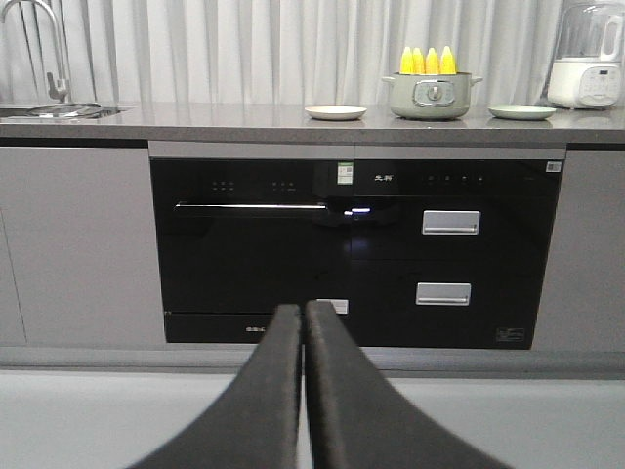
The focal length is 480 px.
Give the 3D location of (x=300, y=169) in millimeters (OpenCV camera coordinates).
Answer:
(-1, -131, 1383)

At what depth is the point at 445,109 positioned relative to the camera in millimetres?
1416

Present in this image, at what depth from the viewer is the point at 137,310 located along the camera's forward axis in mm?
1545

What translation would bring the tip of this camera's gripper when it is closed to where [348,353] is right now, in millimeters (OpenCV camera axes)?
(9, -4, -29)

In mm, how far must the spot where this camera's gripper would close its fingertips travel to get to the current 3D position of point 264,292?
1414

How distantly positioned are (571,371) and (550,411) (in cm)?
22.2

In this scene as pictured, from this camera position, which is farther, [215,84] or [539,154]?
[215,84]

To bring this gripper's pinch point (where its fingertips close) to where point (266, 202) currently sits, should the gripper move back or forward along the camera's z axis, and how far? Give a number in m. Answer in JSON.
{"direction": "forward", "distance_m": 1.300}

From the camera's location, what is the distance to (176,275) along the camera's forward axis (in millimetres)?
1496

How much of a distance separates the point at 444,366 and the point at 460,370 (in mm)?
53

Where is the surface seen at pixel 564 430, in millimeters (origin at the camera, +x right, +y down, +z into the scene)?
(741, 603, 1364)

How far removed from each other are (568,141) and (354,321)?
0.809 metres

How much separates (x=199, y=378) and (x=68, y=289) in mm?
500

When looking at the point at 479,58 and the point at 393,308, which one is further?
the point at 479,58

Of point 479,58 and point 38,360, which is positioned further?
point 479,58

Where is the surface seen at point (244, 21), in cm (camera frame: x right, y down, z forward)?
(-21.6, -74.4, 186.3)

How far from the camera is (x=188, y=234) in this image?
145.0cm

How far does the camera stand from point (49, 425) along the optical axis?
1374 mm

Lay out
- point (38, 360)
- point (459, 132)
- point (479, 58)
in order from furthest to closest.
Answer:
point (479, 58) > point (38, 360) > point (459, 132)

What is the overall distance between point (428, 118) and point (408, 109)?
63 mm

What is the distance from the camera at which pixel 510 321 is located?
153.1 centimetres

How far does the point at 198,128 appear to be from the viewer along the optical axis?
134.7 centimetres

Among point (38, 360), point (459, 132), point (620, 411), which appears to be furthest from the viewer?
point (38, 360)

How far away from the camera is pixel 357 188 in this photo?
1397 mm

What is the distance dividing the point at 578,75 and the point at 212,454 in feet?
6.413

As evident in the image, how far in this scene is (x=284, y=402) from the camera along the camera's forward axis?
0.075 metres

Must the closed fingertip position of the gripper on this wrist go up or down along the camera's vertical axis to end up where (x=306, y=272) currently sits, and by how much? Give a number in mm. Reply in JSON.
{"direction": "down", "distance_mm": 146}
